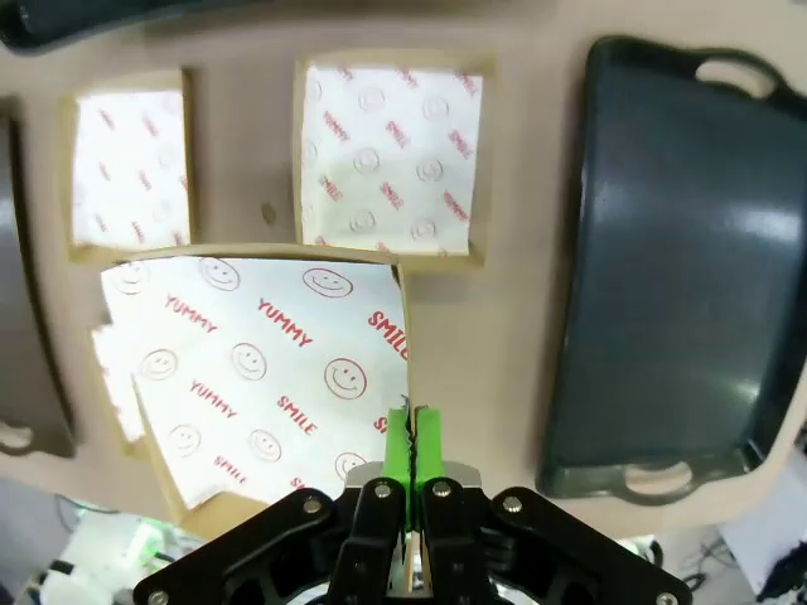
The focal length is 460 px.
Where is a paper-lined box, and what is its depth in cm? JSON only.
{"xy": [394, 154], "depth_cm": 30.9}
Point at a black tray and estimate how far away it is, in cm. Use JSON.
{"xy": [685, 345], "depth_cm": 35.4}
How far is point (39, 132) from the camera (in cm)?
30.0
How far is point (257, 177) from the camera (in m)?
0.32
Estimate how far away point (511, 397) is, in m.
0.38
